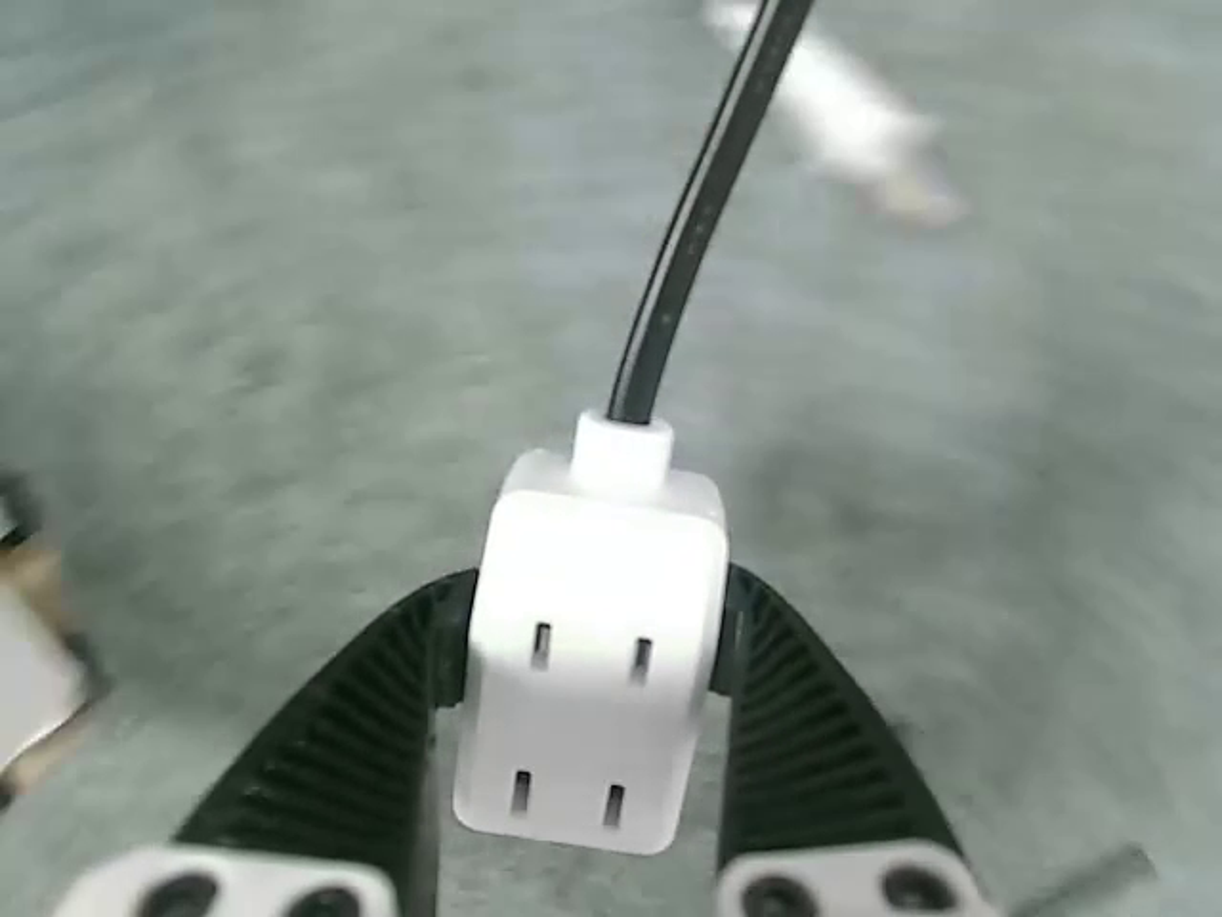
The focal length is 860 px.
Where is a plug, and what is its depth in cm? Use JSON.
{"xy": [600, 593], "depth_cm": 11.2}
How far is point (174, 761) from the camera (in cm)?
26.1
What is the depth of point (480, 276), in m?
0.200
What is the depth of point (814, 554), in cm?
23.3
